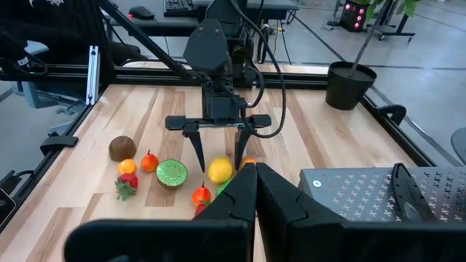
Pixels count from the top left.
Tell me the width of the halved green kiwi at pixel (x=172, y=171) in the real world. 4.8 centimeters.
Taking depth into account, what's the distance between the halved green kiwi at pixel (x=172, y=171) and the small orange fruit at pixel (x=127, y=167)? 8.1 centimeters.
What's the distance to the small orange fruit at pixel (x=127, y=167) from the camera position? 40.4 centimeters.
